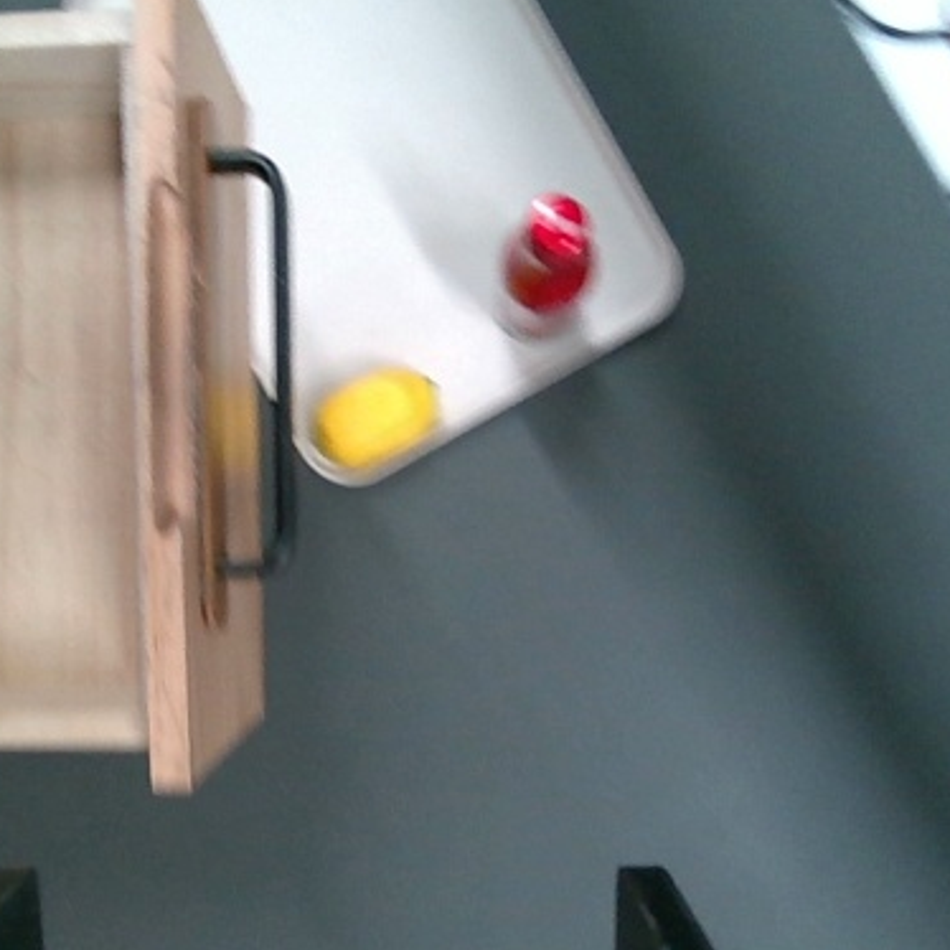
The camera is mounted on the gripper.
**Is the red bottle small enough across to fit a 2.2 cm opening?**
No

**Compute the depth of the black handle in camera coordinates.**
About 35.6 cm

